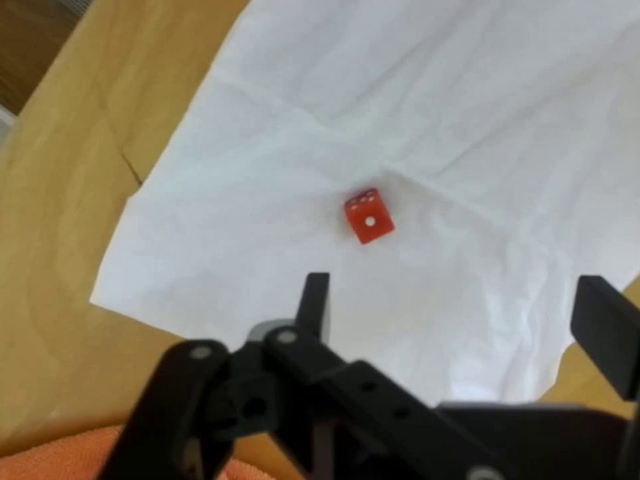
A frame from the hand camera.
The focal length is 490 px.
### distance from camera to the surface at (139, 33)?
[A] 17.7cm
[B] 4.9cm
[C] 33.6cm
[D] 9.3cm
A

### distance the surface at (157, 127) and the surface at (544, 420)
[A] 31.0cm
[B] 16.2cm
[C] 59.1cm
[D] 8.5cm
B

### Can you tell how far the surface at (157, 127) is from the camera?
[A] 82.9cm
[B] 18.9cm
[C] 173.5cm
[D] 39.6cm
B

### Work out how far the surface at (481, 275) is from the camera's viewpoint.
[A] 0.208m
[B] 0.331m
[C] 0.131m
A

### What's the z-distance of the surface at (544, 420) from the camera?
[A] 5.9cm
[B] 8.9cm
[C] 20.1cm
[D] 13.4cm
B

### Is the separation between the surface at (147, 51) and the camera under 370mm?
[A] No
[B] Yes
B

